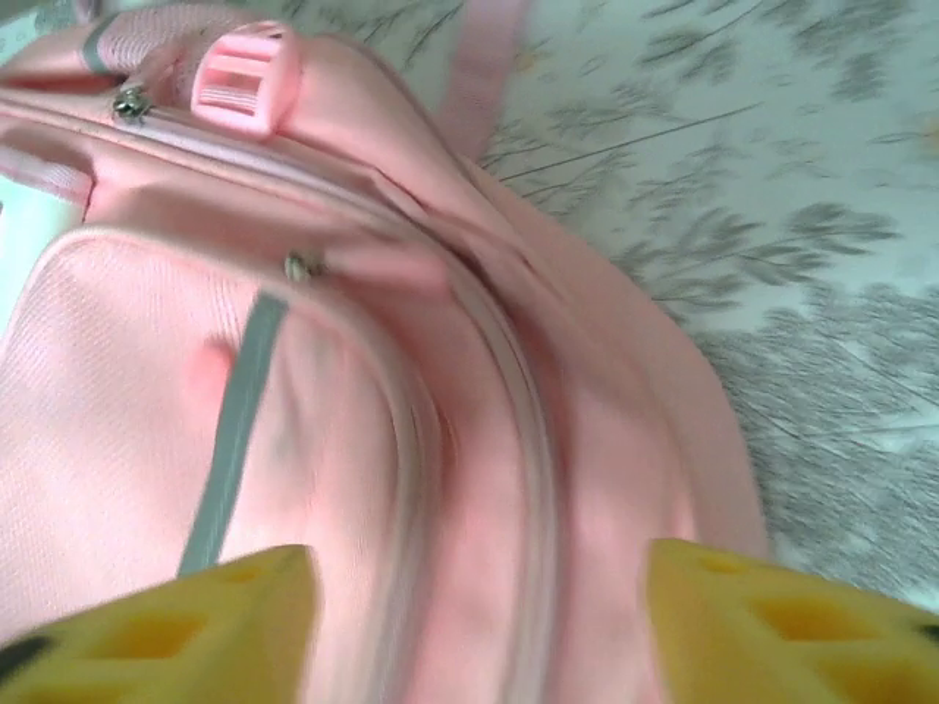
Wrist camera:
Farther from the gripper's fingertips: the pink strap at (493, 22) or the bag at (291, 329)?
pink strap

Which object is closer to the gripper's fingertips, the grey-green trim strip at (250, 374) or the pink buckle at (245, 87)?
grey-green trim strip

